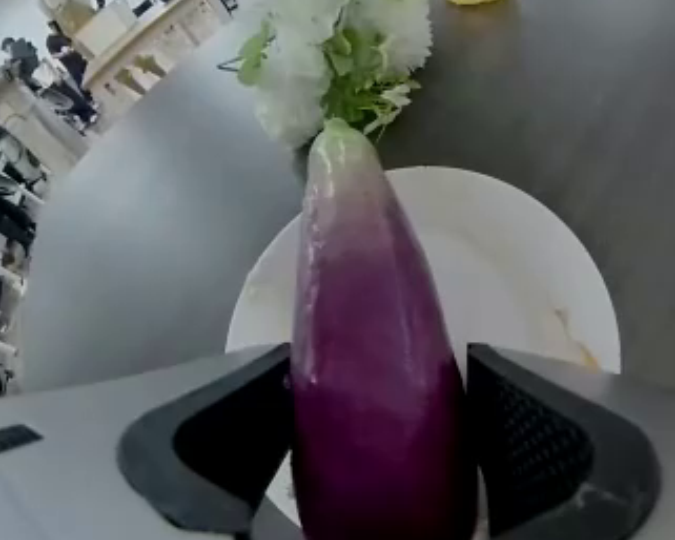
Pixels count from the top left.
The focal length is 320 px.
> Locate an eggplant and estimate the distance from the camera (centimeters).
(375, 341), 7.6 centimeters
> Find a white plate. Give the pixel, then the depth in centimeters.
(547, 267), 10.1 centimeters
